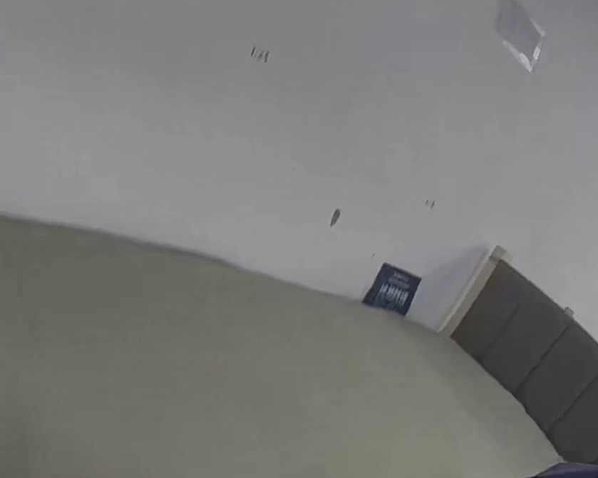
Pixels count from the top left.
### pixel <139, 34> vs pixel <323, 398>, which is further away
Pixel <139, 34>.

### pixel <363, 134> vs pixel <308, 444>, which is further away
Pixel <363, 134>.

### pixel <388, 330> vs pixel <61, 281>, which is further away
Pixel <388, 330>.

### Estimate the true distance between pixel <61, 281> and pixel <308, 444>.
43.6 centimeters.

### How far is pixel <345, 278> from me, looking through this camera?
116.6 centimeters.

